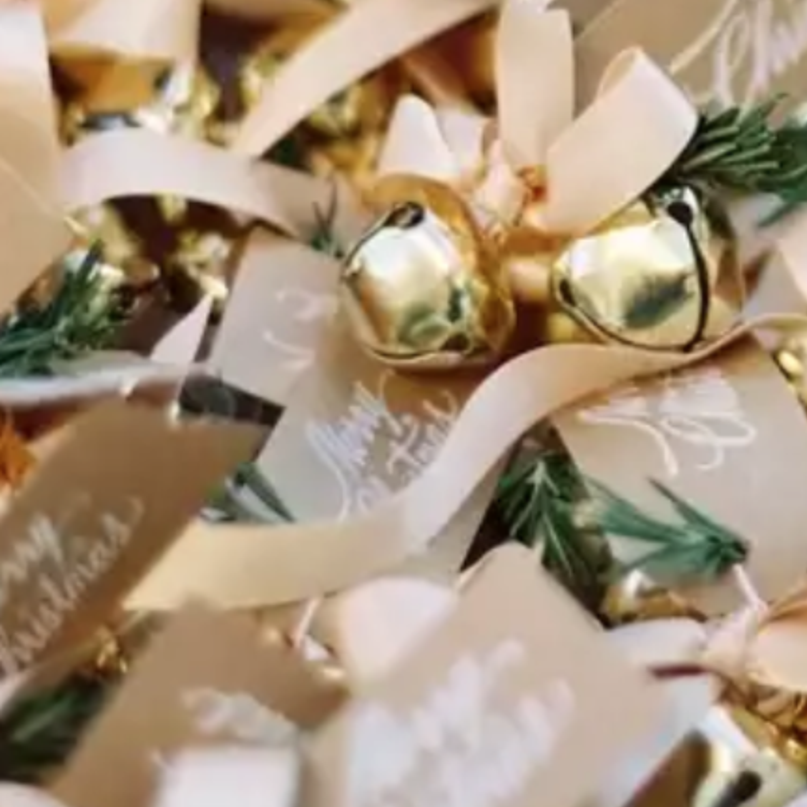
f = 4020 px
In the real world, how wide is the gold jingle bell seen at x=425, y=283?
Around 19 mm, I'd say.
